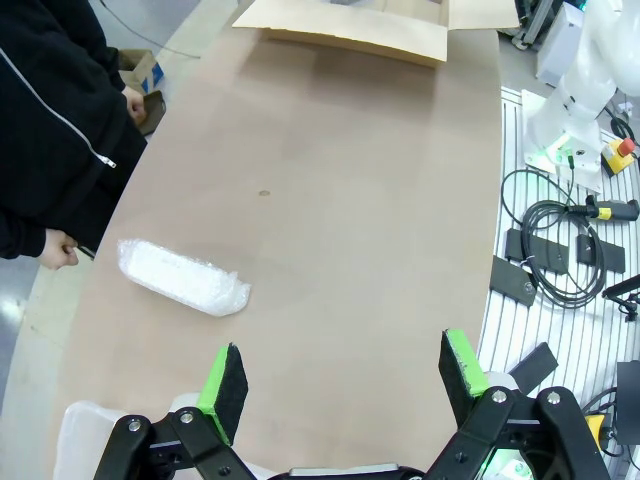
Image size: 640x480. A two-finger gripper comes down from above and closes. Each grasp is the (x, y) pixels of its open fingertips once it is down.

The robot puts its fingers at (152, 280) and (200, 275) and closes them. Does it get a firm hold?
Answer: No

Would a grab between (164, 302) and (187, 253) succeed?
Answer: Yes

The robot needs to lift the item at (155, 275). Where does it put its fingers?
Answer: [[163, 303], [183, 250]]

